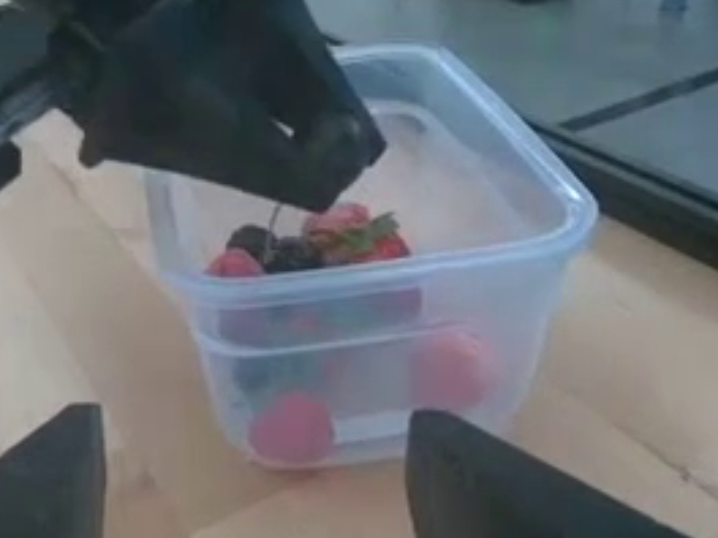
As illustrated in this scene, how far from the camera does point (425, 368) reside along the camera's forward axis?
27.1 centimetres

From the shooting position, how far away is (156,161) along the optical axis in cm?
27.9

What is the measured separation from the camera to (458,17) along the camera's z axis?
11.906ft

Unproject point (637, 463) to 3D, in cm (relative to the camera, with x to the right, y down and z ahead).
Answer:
(8.7, 6.3, 30.6)

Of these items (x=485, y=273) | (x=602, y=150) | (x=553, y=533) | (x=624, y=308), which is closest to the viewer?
(x=553, y=533)

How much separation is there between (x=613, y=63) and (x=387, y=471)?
9.876ft

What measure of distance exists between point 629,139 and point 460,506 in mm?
2670

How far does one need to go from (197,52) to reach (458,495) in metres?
0.203

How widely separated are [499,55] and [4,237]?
2957 millimetres

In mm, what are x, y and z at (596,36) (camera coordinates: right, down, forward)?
(793, -797, 3344)

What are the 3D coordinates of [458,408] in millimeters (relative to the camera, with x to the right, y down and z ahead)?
(29, 44, 286)

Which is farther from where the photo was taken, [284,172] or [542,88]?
[542,88]

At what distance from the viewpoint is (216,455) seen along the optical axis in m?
0.301

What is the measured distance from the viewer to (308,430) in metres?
0.276

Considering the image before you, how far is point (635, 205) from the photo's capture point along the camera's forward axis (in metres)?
0.432

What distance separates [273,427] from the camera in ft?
0.893

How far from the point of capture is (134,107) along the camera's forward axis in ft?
0.866

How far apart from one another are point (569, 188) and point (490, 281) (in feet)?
0.133

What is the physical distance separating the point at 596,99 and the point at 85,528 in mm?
2935

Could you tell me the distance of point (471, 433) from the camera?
0.331 ft

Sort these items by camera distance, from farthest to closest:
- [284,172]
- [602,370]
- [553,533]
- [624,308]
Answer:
[624,308] → [602,370] → [284,172] → [553,533]

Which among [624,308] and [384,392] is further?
[624,308]

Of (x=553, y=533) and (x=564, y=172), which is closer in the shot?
(x=553, y=533)
